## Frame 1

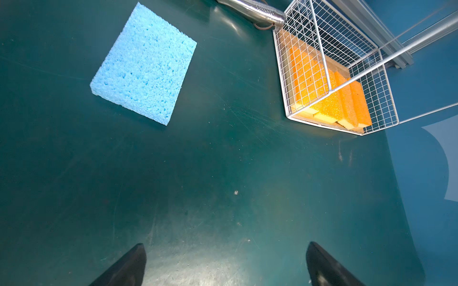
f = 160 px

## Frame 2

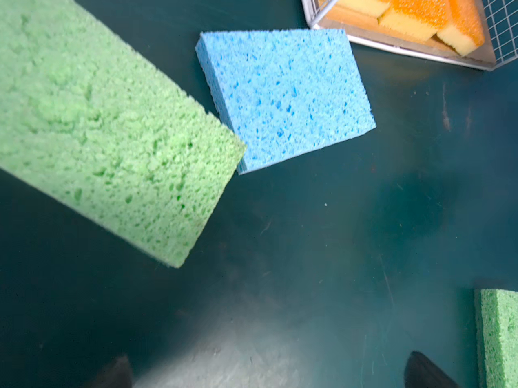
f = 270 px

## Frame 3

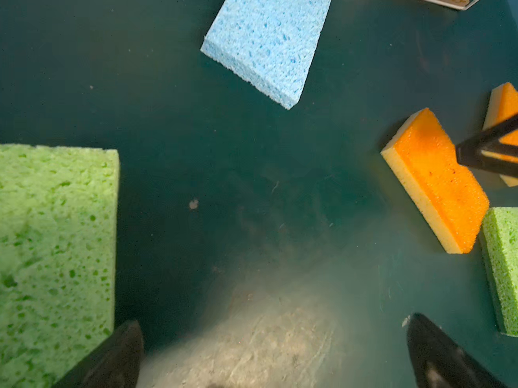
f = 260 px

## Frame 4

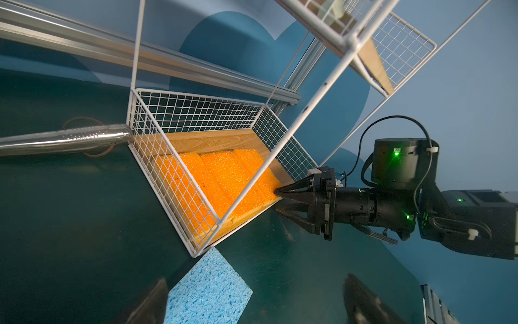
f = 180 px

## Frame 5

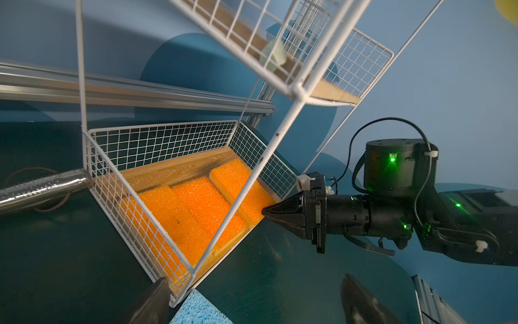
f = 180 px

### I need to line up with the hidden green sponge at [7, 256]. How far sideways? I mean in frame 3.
left by 101 mm

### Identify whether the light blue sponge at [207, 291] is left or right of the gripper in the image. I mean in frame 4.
left

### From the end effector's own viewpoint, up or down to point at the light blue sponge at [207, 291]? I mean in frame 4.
down

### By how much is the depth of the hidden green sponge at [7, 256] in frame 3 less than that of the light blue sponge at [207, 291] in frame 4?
93 mm

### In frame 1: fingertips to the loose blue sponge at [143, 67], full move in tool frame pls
left by 88 mm; up by 91 mm; forward by 140 mm

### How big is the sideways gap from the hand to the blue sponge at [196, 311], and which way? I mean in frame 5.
left by 63 mm

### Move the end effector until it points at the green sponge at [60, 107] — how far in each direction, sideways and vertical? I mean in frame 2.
left by 81 mm; up by 71 mm

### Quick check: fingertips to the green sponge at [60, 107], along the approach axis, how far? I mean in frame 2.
52 mm

